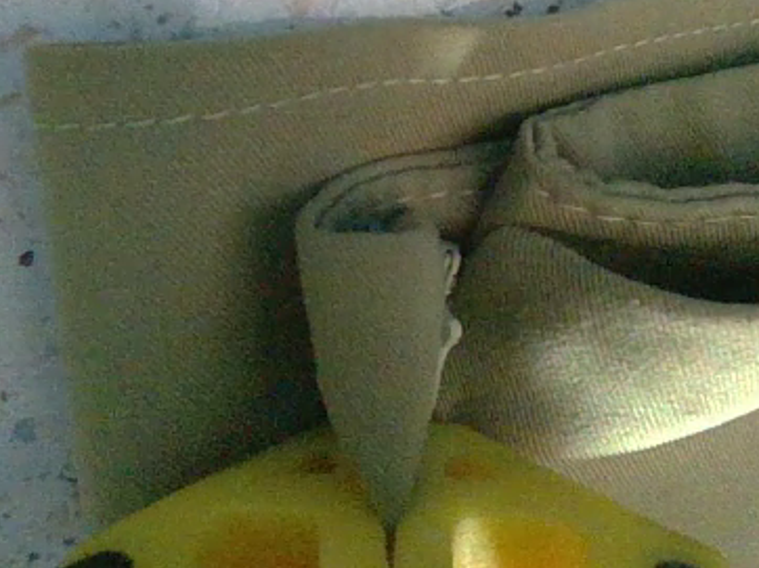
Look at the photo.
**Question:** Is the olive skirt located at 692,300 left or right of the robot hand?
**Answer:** Right

